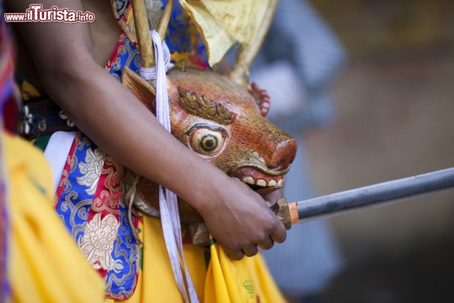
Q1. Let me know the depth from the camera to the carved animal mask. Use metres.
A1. 1.4 metres, roughly.

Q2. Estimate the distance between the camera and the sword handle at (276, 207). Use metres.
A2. It's 1.4 metres away.

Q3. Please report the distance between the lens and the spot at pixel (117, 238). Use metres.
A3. Around 1.4 metres.

